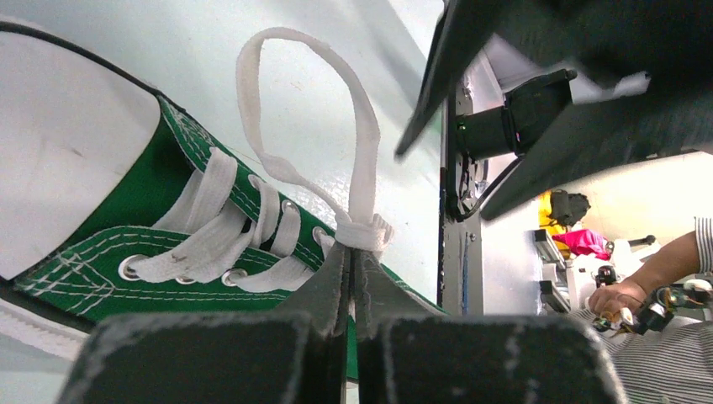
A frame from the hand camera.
the sneaker offset left or right ... 0.06 m to the left
end effector tip to the knot distance ... 0.02 m
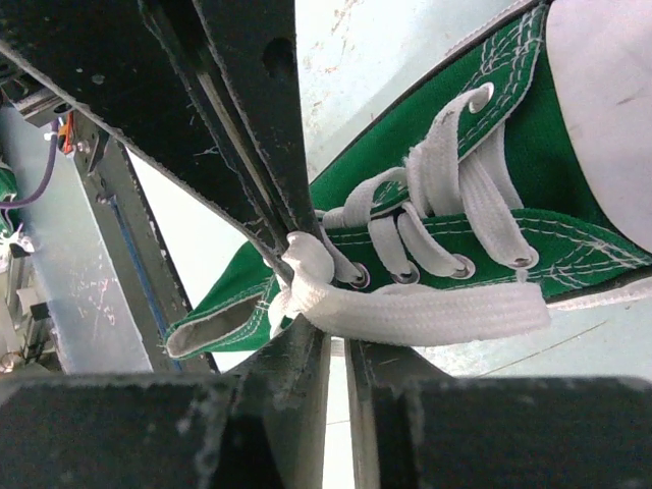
the shoe at pixel (547, 182) offset left or right ... 0.05 m to the right
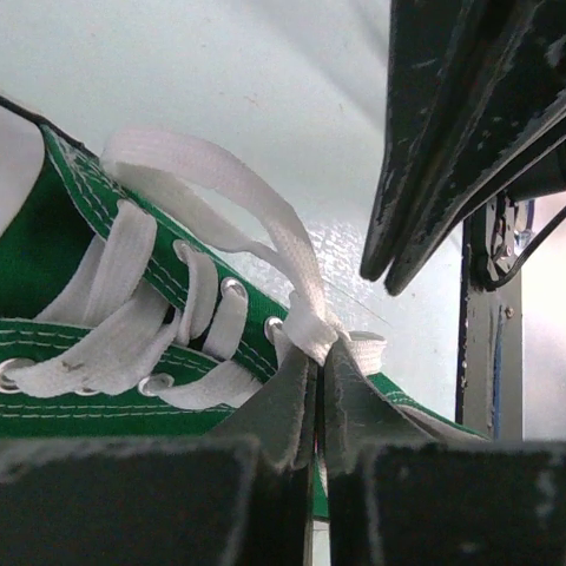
the shoe offset left or right ... 0.06 m to the left
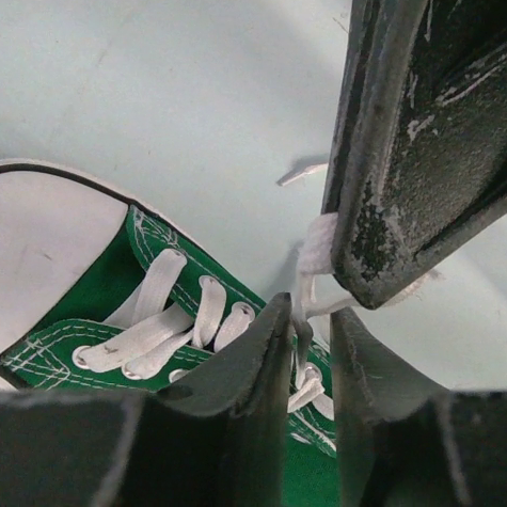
the sneaker offset left or right ... 0.08 m to the left
